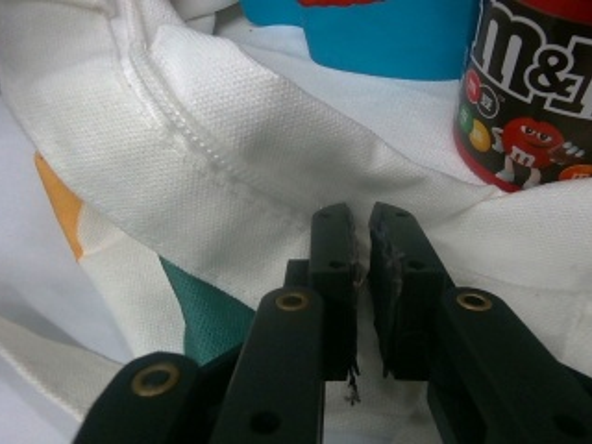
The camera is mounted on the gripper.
Query: i need the depth for the can
Result: 0.08 m.
